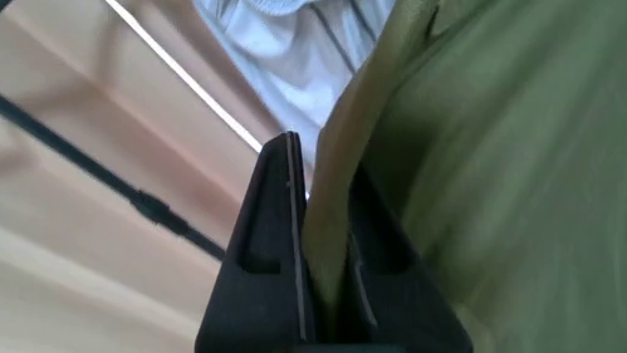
**the depth at point (141, 6)? Roughly is fine.**
540 mm

**So how far is point (132, 231) from point (62, 226)? Roughly is fine.**
126 mm

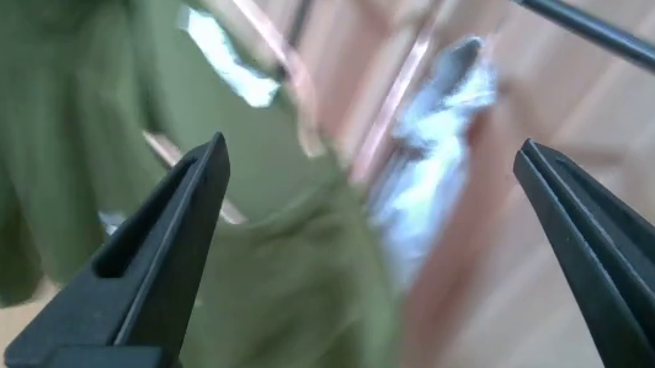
**the depth at point (623, 176)? Roughly is fine.**
497 mm

**So how far is point (408, 259) from point (464, 355)? Roughly is fine.**
547 mm

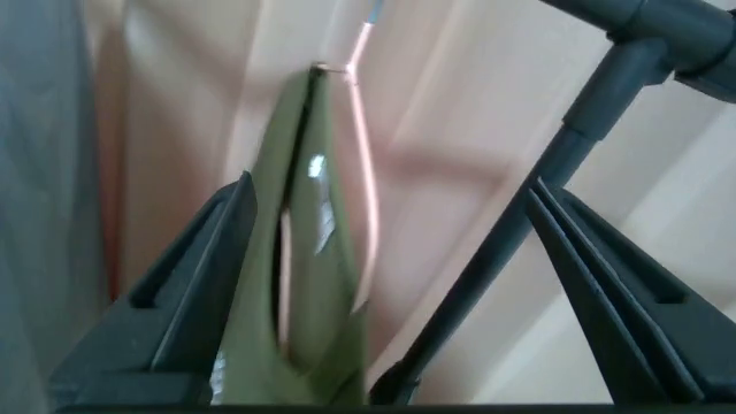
**the depth at point (706, 208)? Roughly is fine.**
375 mm

**So how far is point (665, 167) from point (260, 110)? Roughly is fine.**
390 mm

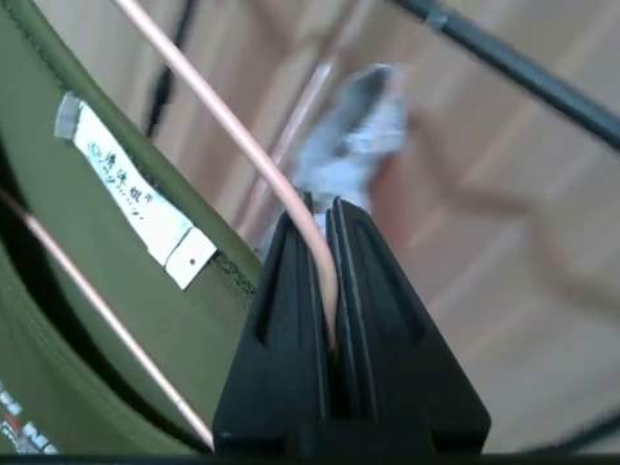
**the depth at point (407, 38)? Roughly is fine.**
501 mm

**So how far is point (528, 262) from point (407, 38)? Roughly is fine.**
315 mm

